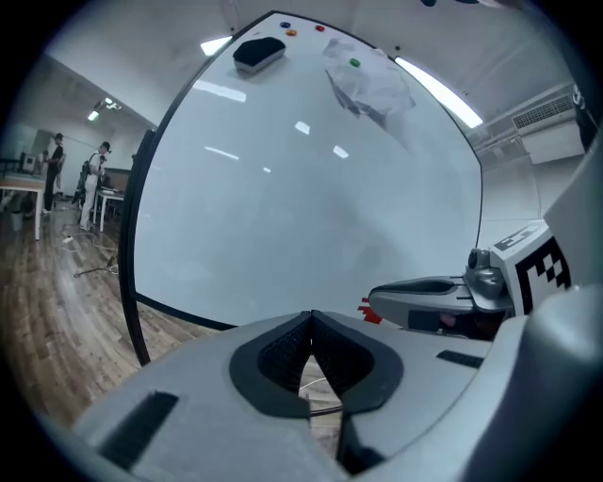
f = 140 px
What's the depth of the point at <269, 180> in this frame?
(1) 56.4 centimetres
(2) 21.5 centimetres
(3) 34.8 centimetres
2
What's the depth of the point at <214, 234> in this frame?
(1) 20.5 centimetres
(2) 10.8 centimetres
1
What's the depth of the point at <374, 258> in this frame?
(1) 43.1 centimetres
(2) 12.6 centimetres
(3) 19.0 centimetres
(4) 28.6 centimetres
4
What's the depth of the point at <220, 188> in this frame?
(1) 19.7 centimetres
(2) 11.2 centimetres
1
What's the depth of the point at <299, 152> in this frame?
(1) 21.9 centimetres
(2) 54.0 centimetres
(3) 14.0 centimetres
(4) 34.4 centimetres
1
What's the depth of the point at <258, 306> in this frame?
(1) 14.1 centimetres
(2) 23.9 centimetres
2
